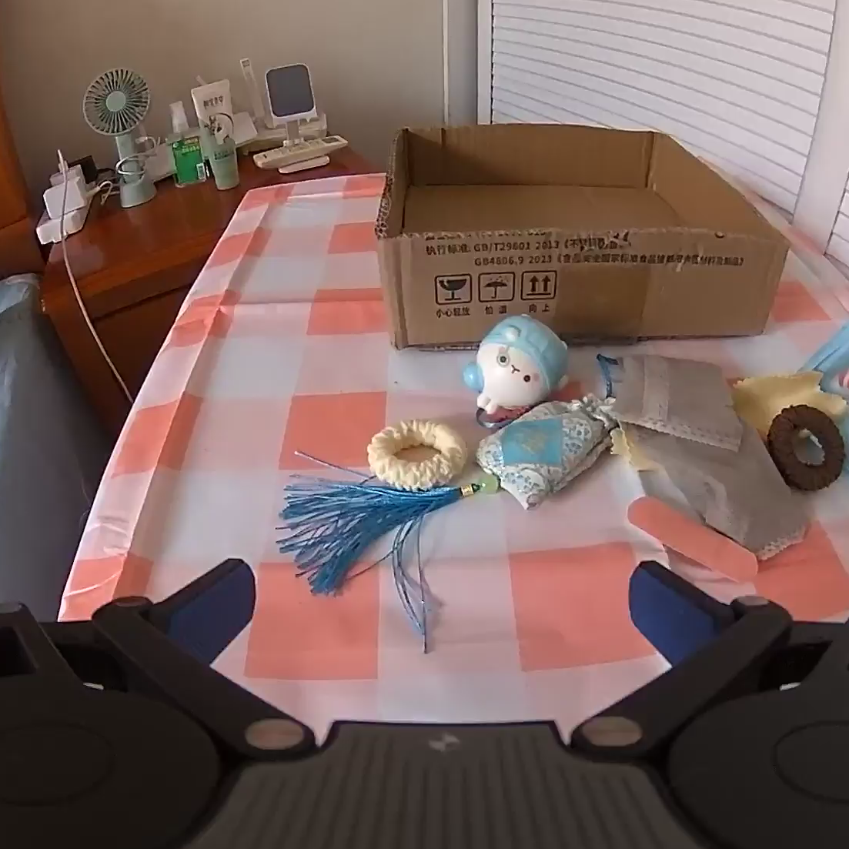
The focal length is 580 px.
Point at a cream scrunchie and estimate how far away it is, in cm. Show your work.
Position in the image: (439, 469)
Edges: (368, 455), (466, 455)
Span in pixels = 466 - 368 = 98 px
True span ~ 4.7 cm
Depth = focal length * true span / span in pixels = 580 * 4.7 / 98 = 27.8 cm
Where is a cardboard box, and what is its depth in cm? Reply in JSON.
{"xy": [605, 233], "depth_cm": 29.3}
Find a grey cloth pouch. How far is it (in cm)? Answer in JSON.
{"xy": [738, 490], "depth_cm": 24.2}
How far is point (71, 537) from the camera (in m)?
0.489
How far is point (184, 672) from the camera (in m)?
0.070
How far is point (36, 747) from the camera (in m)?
0.047
